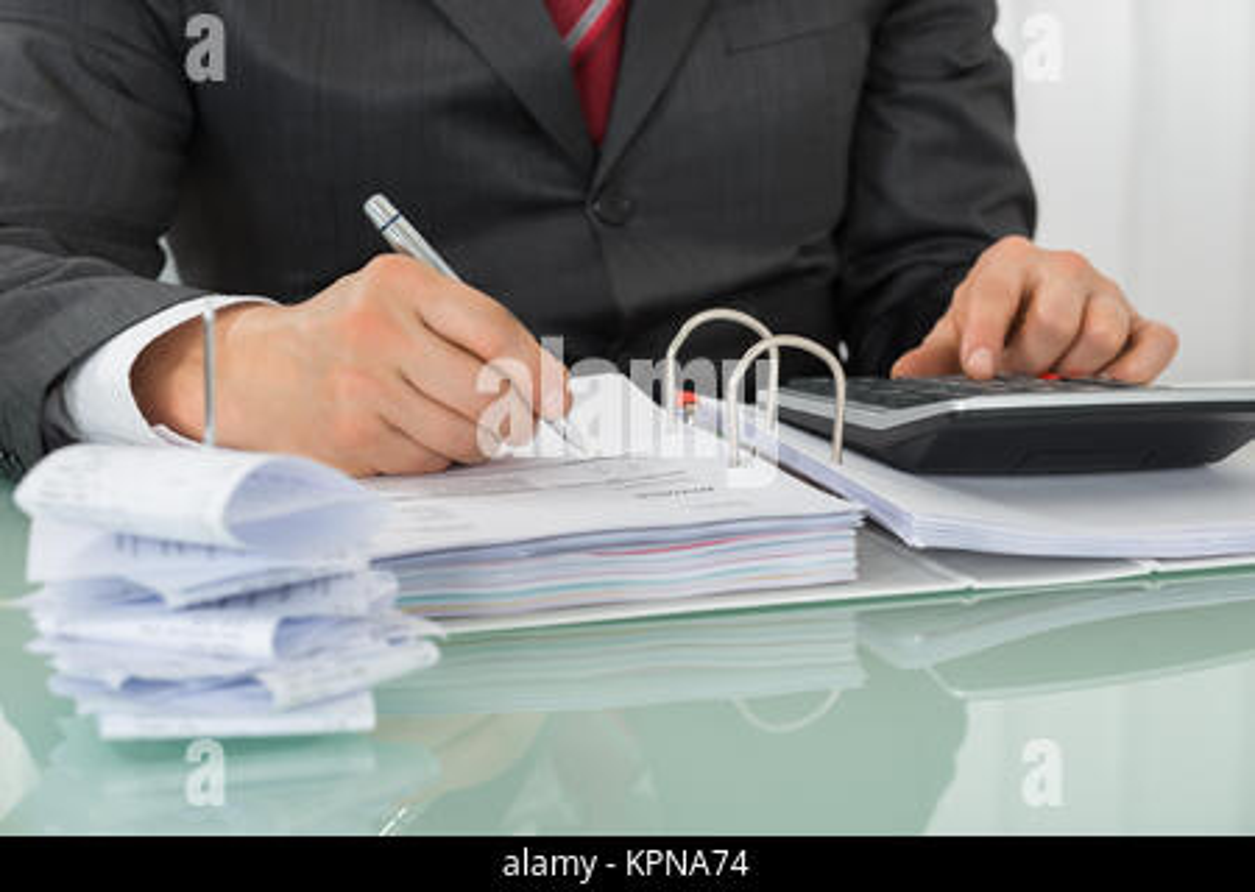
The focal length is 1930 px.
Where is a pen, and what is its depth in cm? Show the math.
Pixel: (436, 263)
Endpoints: (372, 199), (584, 450)
Size in the image = sqrt((584 - 372)**2 + (450 - 199)**2) = 329 px
Physical size ~ 12.2 cm
Depth = focal length * physical size / size in the image = 1930 * 12.2 / 329 = 71.6 cm
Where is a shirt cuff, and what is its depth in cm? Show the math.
Pixel: (112, 380)
Endpoints: (76, 439), (210, 296)
Size in the image = sqrt((210 - 76)**2 + (439 - 296)**2) = 196 px
Physical size ~ 7.0 cm
Depth = focal length * physical size / size in the image = 1930 * 7.0 / 196 = 68.9 cm
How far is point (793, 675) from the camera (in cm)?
53.7
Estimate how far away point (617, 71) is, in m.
0.94
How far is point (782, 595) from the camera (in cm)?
59.2
